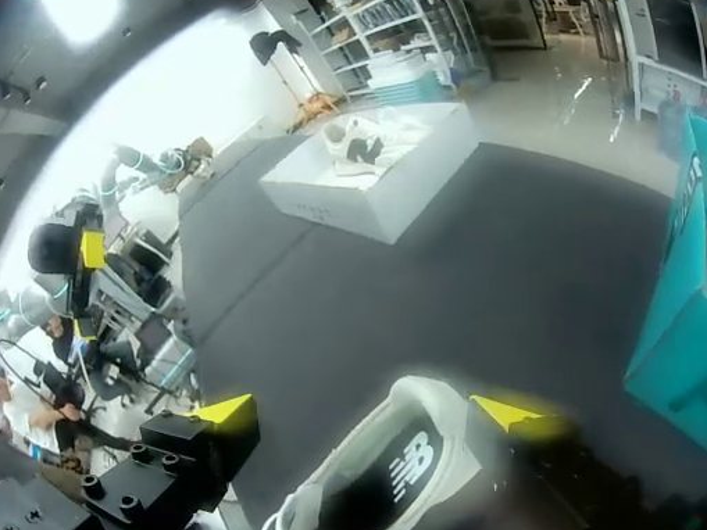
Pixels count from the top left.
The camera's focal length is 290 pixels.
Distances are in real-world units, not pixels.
**Question:** Distance of the spot at pixel (188, 398) relative to the spot at pixel (395, 477)?
**Answer:** 1.93 meters

**Question:** How far apart are the spot at pixel (257, 150) and the spot at pixel (534, 443) in real space, point to point?
**Answer:** 1.60 meters

**Question:** Compare the spot at pixel (261, 126) with the spot at pixel (257, 150): which one is closer to the camera?
**Answer:** The spot at pixel (257, 150)

